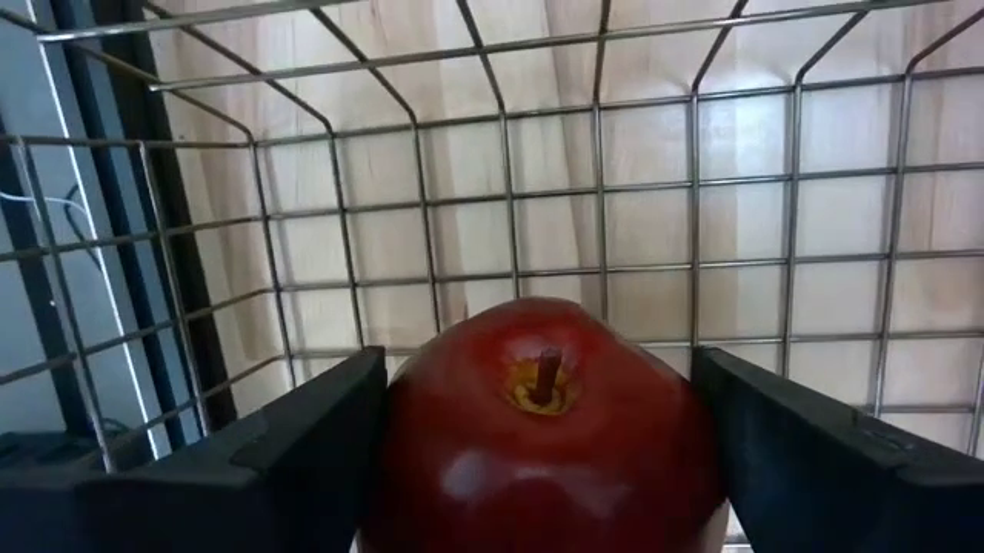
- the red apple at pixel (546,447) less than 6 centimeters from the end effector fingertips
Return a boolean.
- true
